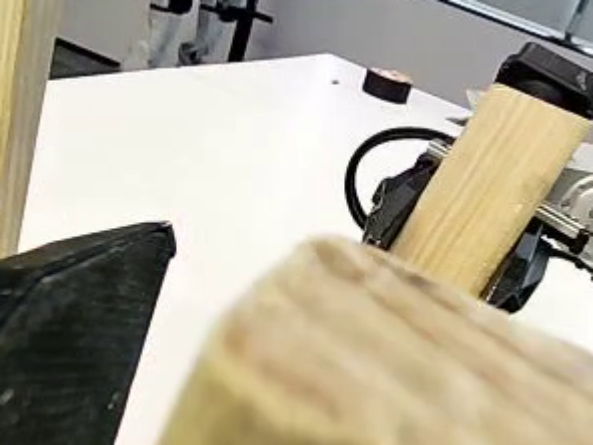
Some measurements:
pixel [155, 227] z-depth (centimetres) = 10.1
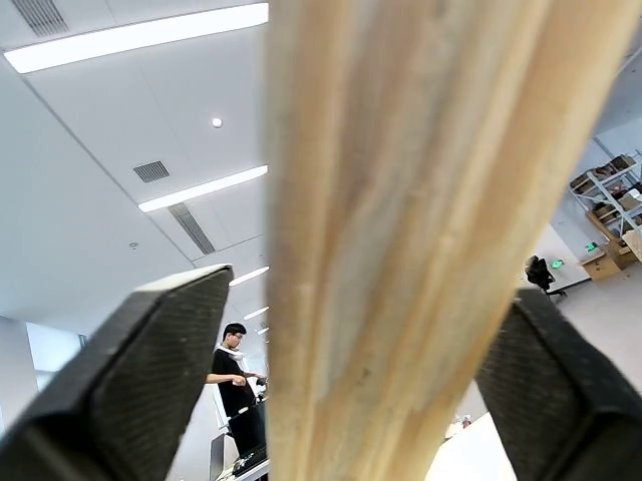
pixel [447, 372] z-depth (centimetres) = 7.8
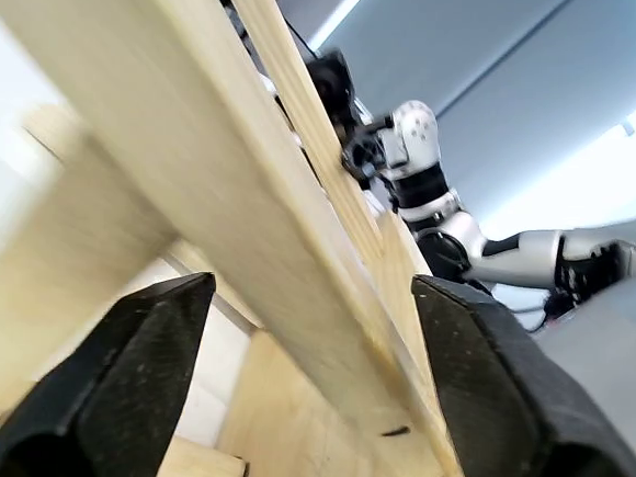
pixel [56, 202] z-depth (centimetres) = 7.8
